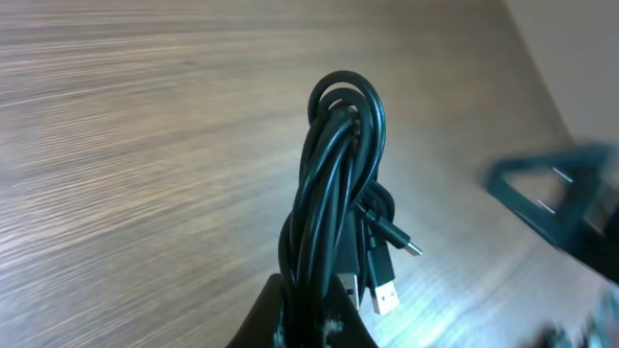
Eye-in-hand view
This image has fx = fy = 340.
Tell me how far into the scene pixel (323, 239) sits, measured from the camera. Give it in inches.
around 3.3 in
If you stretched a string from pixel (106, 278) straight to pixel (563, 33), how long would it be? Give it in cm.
around 88.3 cm
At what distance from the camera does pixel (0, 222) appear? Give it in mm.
around 212 mm
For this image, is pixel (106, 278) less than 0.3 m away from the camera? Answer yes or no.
yes
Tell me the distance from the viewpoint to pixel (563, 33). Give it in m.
around 0.692 m
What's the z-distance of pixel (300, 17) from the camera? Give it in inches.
around 15.8 in
